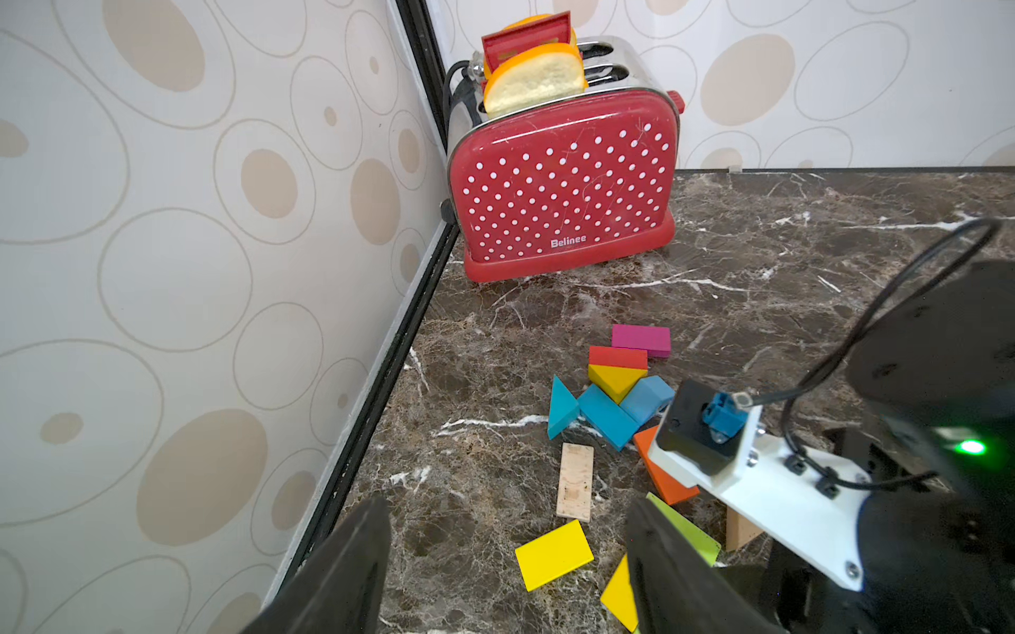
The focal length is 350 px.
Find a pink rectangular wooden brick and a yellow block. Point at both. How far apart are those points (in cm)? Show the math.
Pink rectangular wooden brick: pixel (643, 337), depth ≈ 38.9 cm
Yellow block: pixel (558, 553), depth ≈ 29.7 cm
Offset across the image ≈ 19.6 cm
Depth offset = 38.9 - 29.7 = 9.2 cm
Straight-line distance = √(offset across the image² + depth offset²) = √(19.6² + 9.2²) = 21.7 cm
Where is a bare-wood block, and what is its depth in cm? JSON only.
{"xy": [576, 456], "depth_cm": 33.5}
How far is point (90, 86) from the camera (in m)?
0.22
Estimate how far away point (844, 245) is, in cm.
41.9
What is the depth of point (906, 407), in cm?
9.7
